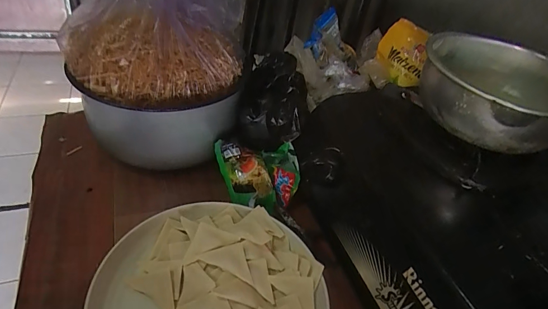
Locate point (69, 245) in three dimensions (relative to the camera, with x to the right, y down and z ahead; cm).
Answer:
(-22.4, 9.9, 38.3)

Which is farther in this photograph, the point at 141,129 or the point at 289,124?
the point at 289,124

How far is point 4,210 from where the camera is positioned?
3.973 feet

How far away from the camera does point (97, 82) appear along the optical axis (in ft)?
1.295

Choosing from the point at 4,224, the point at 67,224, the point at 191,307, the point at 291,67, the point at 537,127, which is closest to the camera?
the point at 191,307

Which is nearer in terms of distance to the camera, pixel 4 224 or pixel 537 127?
pixel 537 127

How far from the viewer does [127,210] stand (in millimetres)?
419

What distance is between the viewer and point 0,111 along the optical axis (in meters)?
1.576

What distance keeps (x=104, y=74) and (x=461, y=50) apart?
47.3cm

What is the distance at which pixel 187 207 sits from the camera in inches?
15.80

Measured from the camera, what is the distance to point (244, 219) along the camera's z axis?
1.329 ft

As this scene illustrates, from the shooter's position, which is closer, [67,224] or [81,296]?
[81,296]

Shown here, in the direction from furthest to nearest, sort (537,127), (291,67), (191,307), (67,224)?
1. (291,67)
2. (67,224)
3. (537,127)
4. (191,307)

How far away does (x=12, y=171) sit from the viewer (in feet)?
4.398

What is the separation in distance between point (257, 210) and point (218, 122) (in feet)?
0.392

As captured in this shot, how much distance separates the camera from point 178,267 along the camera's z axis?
0.357 meters

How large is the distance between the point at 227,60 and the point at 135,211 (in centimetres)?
22.0

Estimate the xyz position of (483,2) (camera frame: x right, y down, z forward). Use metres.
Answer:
(0.453, -0.328, 0.755)

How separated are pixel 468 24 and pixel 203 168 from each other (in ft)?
2.336

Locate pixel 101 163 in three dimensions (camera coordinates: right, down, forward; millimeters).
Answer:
(-228, 12, 462)

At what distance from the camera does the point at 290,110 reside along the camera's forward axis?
0.459 meters

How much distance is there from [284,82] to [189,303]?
30.6 cm

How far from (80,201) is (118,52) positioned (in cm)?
18.5
